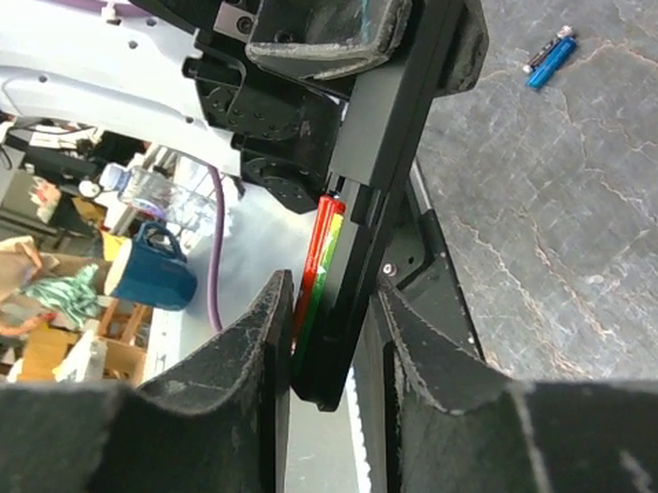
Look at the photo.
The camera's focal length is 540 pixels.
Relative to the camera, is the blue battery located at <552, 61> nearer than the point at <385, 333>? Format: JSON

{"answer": false}

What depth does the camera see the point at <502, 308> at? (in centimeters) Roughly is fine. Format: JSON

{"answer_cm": 35}

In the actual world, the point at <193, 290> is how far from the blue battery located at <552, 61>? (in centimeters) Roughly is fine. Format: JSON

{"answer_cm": 59}

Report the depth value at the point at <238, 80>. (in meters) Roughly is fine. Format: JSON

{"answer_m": 0.31}

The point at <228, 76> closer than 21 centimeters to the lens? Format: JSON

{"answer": false}

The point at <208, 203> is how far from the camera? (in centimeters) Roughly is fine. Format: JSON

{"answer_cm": 81}

